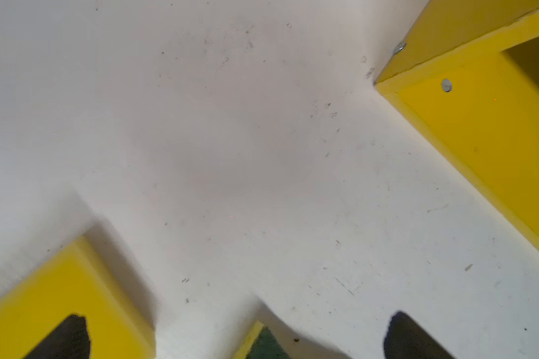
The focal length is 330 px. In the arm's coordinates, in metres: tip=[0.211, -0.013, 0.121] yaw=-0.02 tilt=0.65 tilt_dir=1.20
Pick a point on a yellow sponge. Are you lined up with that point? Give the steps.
Yellow sponge: pixel (9, 325)
Where the gripper would land if it went straight down: (183, 253)
Offset right in the image ≈ -0.083 m
Offset up in the image ≈ -0.022 m
Image right, in the arm's axes = (cos(yaw), sin(yaw)) = (cos(-0.02), sin(-0.02)) = (1.000, -0.020)
Image up, in the arm's axes = (-sin(yaw), cos(yaw)) = (0.020, 1.000)
Move = offset right × image right + offset up × image up = -0.083 × (1.000, -0.020) + (-0.022) × (0.020, 1.000) = (-0.083, -0.020) m
Target = tip + move = (0.211, -0.013) + (-0.083, -0.020) = (0.128, -0.033) m
Length of the move = √((-0.083)² + (-0.020)²) = 0.085 m
Lined up (within 0.02 m)? 0.085 ≥ 0.02, so no
